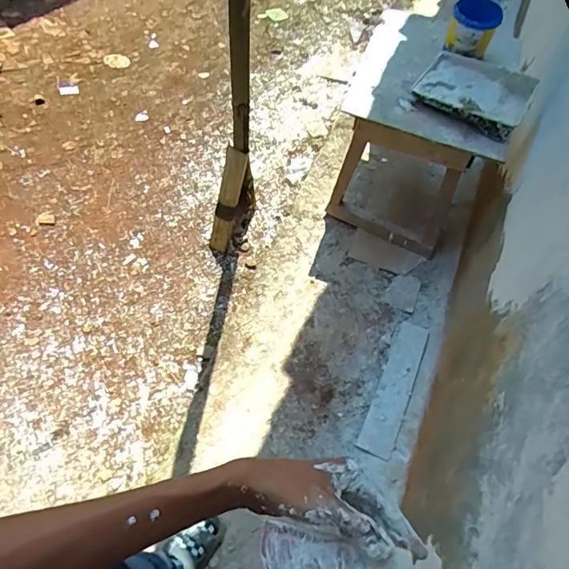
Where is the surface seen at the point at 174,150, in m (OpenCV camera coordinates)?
(-0.506, -0.616, 2.073)

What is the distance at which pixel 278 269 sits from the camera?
1.75 metres

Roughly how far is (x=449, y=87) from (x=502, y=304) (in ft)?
2.63

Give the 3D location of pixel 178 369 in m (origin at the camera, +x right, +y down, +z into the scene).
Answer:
(-0.377, 0.300, 1.601)

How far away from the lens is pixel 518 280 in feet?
3.78

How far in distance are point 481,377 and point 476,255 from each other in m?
0.61

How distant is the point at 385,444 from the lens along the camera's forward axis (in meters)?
1.45

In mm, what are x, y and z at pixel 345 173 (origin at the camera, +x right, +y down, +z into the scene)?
(229, -419, 1706)

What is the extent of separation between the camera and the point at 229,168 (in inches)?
64.65

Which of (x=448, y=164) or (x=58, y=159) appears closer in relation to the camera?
(x=448, y=164)

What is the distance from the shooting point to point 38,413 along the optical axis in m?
1.48

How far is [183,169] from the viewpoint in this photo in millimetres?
2030

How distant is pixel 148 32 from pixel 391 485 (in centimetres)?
250.9

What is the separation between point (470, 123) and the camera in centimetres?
143.2

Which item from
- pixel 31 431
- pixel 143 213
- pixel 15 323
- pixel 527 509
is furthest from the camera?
pixel 143 213

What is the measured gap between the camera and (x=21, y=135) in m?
2.12

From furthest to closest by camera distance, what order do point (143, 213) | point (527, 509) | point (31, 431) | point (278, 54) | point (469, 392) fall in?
point (278, 54) > point (143, 213) > point (31, 431) > point (469, 392) > point (527, 509)

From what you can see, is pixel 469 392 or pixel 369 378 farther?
pixel 369 378

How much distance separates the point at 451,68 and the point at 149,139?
131.0 centimetres

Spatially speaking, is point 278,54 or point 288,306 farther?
point 278,54

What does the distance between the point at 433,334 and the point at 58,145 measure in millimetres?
1847

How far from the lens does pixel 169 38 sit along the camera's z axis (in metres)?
2.48

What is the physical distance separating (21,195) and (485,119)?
1.82 metres
